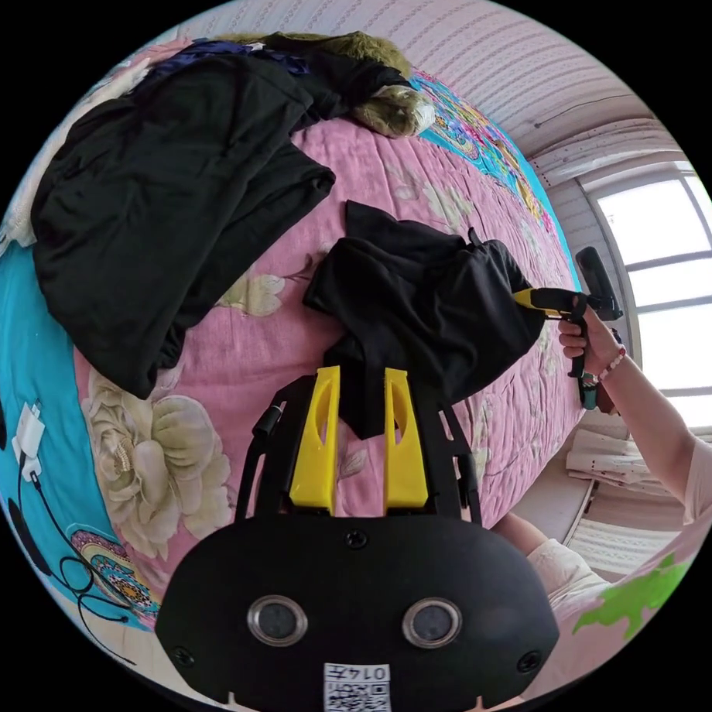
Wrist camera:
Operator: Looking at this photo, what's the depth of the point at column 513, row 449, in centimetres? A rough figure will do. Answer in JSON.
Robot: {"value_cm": 34}
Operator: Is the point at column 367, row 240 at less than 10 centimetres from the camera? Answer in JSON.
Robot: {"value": false}
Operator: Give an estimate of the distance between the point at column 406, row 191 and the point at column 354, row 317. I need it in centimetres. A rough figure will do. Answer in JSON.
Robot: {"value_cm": 24}
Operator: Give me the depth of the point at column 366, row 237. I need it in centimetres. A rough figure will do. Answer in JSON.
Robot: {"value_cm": 22}
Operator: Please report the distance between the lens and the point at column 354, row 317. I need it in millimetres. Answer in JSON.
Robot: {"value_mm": 204}
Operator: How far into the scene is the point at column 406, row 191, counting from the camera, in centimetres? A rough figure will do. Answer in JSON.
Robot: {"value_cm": 27}
